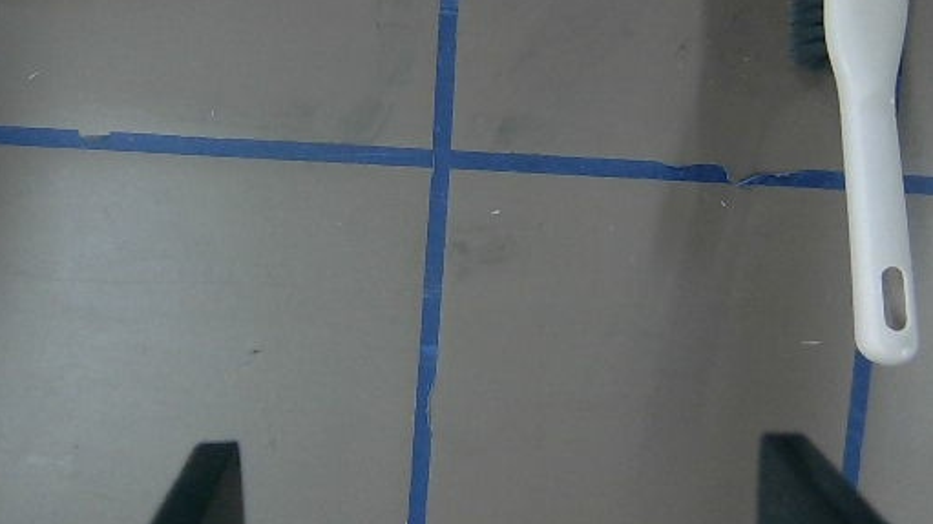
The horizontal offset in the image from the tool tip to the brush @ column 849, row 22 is 18.2 cm right.
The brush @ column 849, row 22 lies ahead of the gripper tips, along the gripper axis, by 24.2 cm.
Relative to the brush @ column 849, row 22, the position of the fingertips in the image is lower.
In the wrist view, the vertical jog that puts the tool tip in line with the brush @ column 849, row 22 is 9.6 cm up.
